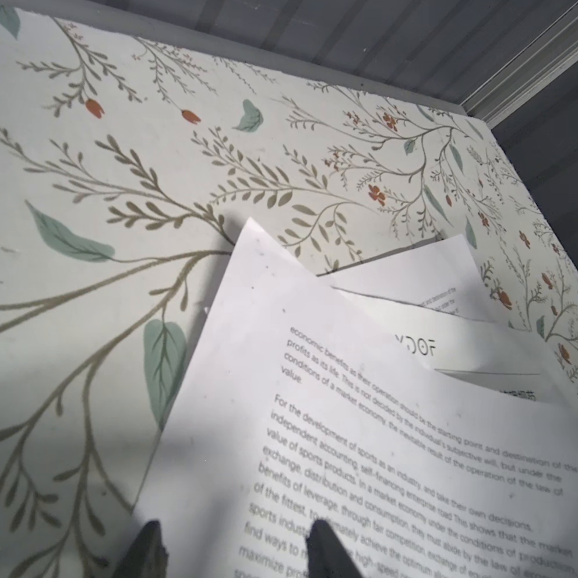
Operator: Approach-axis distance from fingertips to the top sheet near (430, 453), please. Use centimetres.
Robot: The top sheet near (430, 453) lies ahead of the gripper tips, along the gripper axis, by 6.3 centimetres.
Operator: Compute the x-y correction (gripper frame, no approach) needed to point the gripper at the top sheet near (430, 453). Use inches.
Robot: To line the gripper up with the top sheet near (430, 453) in its own frame, it should move 3.4 inches to the right and 1.4 inches down.
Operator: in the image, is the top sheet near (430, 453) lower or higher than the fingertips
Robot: The top sheet near (430, 453) is higher in the image.
